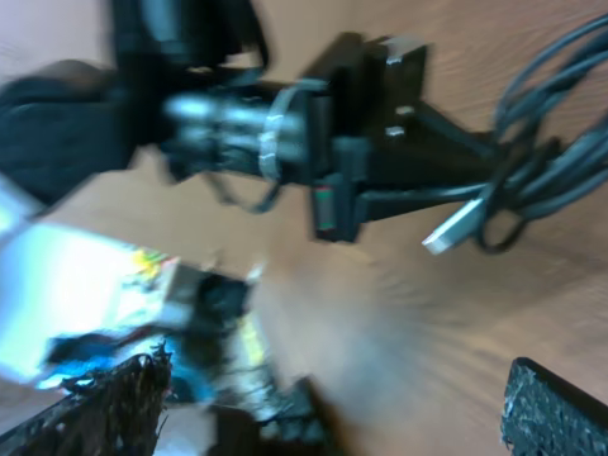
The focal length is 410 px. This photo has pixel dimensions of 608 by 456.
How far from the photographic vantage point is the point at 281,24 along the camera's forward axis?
2.881 feet

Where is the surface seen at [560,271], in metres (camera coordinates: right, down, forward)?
(0.191, 0.033, 0.290)

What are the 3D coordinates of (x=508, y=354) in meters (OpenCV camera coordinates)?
(0.161, 0.099, 0.310)

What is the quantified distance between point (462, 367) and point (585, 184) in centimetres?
25.3

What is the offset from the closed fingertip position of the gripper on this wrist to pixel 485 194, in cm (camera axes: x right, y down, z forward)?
(6.6, -4.8, 6.7)

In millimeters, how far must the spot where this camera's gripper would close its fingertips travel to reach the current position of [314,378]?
511

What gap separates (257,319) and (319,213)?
677mm

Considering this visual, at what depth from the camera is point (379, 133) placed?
0.189 metres

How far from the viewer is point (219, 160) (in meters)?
0.232

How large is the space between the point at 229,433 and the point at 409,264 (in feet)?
0.826

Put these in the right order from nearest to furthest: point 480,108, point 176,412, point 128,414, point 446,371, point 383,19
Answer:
1. point 128,414
2. point 446,371
3. point 176,412
4. point 480,108
5. point 383,19

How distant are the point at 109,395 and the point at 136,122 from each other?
17.9 cm

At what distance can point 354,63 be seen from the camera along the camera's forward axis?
0.184 meters

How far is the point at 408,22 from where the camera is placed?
644mm

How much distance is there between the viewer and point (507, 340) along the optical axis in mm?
315

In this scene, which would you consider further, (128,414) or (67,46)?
(67,46)

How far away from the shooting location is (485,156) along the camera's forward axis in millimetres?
196

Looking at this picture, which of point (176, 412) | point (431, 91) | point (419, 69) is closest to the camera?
point (419, 69)

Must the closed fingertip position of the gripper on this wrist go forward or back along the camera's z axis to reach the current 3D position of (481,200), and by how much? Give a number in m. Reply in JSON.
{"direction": "forward", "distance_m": 0.067}

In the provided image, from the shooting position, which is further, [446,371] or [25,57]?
[25,57]

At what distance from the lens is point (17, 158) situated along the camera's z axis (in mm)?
211

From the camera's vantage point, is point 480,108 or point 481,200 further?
point 480,108

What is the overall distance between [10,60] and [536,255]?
3.037 feet

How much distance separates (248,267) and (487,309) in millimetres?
708

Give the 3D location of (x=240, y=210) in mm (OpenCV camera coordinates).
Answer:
(-142, -39, 948)

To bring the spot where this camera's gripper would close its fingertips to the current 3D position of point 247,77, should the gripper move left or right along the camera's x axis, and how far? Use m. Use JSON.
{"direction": "left", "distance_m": 0.038}

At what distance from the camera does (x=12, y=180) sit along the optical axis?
0.710 feet
